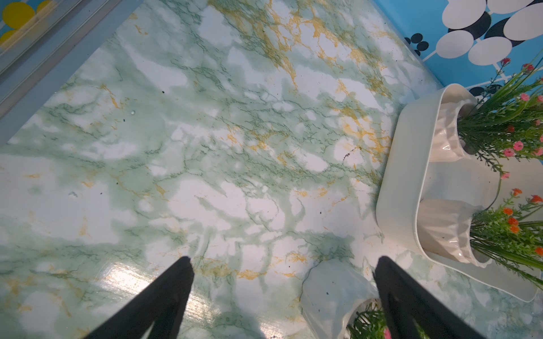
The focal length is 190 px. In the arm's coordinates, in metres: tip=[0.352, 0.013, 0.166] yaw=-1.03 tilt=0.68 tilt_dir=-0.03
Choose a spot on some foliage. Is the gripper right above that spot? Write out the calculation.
Foliage: at (506, 238)
Going straight down, the gripper lands at: (231, 214)
Offset right in the image ≈ 0.321 m
Offset up in the image ≈ -0.032 m
Image right, in the arm's axes = (cos(yaw), sin(yaw)) = (cos(-1.03), sin(-1.03)) = (0.515, -0.857)
Image up, in the arm's axes = (-sin(yaw), cos(yaw)) = (0.857, 0.515)
Move = offset right · image right + offset up · image up = 0.321 · (0.515, -0.857) + (-0.032) · (0.857, 0.515) = (0.138, -0.292) m
Target = tip + move = (0.352, 0.013) + (0.138, -0.292) = (0.490, -0.279) m
Length of the move = √(0.138² + (-0.292)²) = 0.323 m
Lined up (within 0.02 m)? 0.323 ≥ 0.02, so no
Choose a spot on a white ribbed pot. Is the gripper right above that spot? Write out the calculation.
White ribbed pot: at (444, 217)
Going straight down, the gripper lands at: (231, 214)
Offset right in the image ≈ 0.313 m
Offset up in the image ≈ -0.017 m
Image right, in the arm's axes = (cos(yaw), sin(yaw)) = (cos(-1.03), sin(-1.03)) = (0.515, -0.857)
Image up, in the arm's axes = (-sin(yaw), cos(yaw)) = (0.857, 0.515)
Move = offset right · image right + offset up · image up = 0.313 · (0.515, -0.857) + (-0.017) · (0.857, 0.515) = (0.147, -0.277) m
Target = tip + move = (0.352, 0.013) + (0.147, -0.277) = (0.499, -0.264) m
Length of the move = √(0.147² + (-0.277)²) = 0.314 m
Lined up (within 0.02 m)? 0.314 ≥ 0.02, so no
